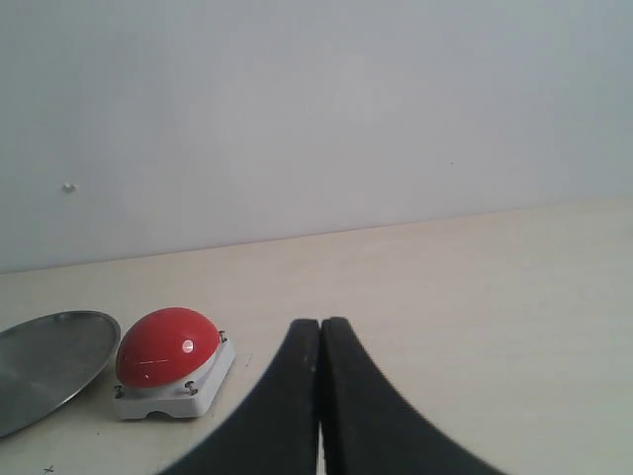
> how much left or right till im lined up with the red button
(Unit: inches)
The lateral move that lines the hand up with the red button is 4.7 inches to the left.
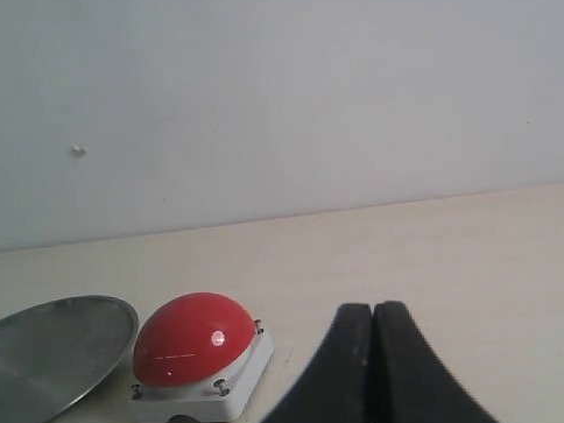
> how much left or right till im lined up with the red button
(Unit: inches)
The lateral move that lines the hand up with the red button is 4.7 inches to the left.
